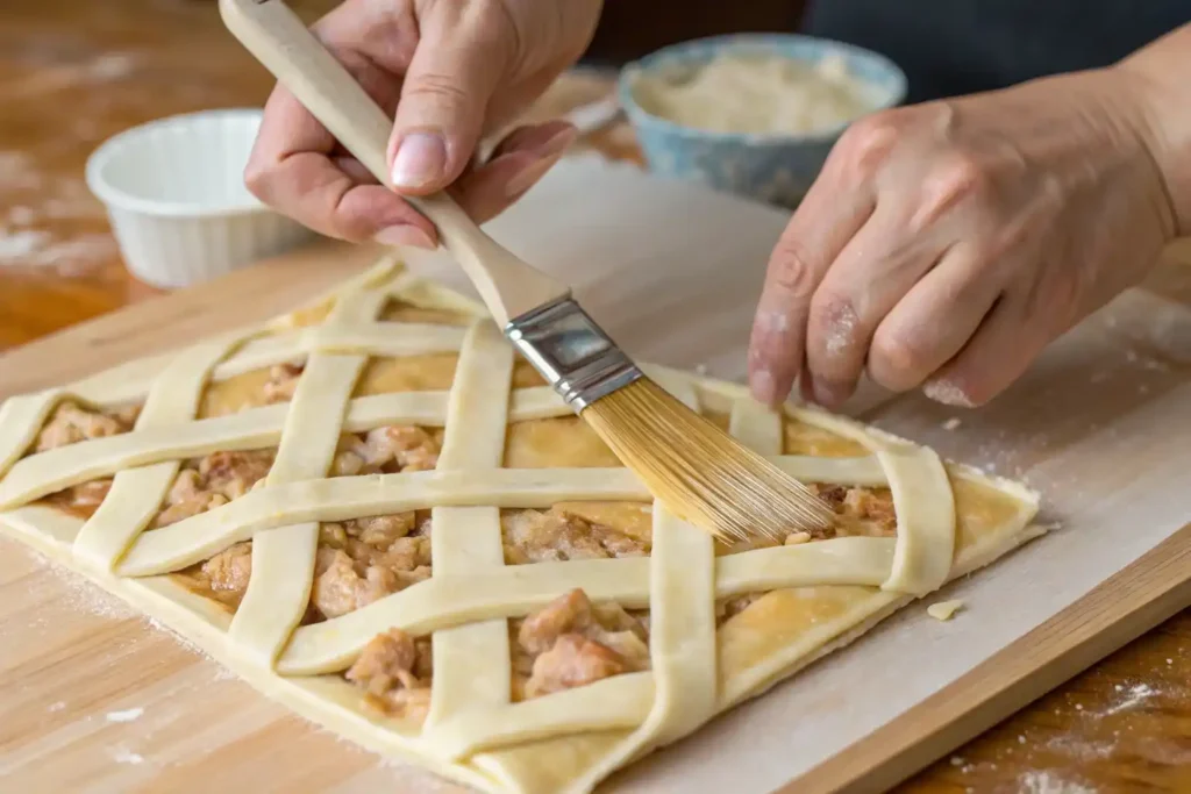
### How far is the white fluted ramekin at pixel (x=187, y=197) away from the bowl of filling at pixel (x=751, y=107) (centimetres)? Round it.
24 cm

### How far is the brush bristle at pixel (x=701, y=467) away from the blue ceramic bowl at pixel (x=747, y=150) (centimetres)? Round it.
23 cm

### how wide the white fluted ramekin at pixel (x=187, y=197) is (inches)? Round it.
3 in

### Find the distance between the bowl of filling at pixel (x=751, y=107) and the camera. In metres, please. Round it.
0.82 m

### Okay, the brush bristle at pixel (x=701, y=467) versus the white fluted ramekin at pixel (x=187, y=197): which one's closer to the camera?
the brush bristle

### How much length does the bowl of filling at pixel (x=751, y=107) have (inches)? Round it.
5 in

